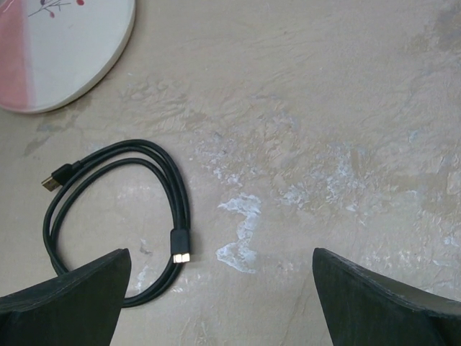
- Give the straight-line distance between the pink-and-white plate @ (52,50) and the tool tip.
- around 326 mm
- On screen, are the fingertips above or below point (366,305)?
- above
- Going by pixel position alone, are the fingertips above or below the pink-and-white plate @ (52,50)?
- below
